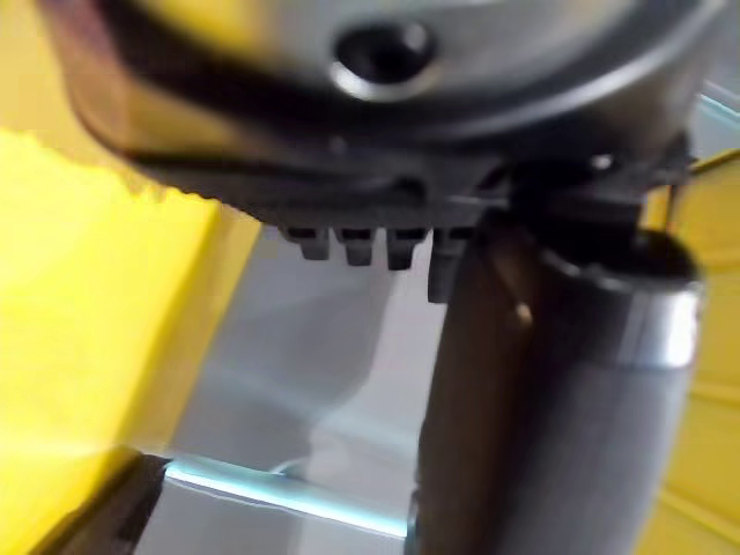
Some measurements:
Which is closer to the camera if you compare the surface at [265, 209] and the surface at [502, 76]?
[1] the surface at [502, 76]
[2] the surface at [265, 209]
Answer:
[1] the surface at [502, 76]
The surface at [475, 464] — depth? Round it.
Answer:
2 in
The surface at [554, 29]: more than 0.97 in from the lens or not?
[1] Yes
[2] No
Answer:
[1] Yes
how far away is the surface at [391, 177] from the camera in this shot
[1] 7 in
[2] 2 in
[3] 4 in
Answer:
[2] 2 in
